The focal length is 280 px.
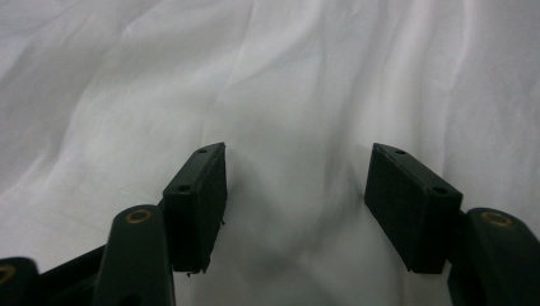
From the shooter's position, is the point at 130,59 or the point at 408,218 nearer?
the point at 408,218

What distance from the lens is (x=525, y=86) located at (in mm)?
145

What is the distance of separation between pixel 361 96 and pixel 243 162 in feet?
0.241

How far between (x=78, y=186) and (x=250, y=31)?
0.130m

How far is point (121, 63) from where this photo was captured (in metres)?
0.167

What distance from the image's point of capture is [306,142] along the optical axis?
14.3 centimetres

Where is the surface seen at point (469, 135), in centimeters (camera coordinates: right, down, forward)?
(10.2, -0.9, 14.0)

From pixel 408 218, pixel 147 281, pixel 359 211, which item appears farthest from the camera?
pixel 359 211

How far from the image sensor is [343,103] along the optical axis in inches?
5.90

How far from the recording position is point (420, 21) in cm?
16.4

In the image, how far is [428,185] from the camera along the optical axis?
0.232 ft

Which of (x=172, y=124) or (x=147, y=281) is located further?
(x=172, y=124)

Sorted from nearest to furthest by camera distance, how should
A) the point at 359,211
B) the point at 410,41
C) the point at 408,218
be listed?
the point at 408,218
the point at 359,211
the point at 410,41

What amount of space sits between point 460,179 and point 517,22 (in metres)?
0.101

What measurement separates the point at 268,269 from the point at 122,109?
121 mm

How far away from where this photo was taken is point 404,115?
0.482 ft

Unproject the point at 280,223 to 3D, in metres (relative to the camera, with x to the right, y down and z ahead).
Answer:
(0.005, 0.033, 0.130)

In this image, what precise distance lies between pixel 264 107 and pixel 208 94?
3.5cm

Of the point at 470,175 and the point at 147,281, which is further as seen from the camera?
the point at 470,175

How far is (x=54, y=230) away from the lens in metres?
0.137

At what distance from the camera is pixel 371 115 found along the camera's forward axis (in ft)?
0.488

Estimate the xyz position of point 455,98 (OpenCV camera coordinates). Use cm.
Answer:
(9.9, -2.9, 14.6)

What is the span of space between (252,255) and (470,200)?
10.7 centimetres
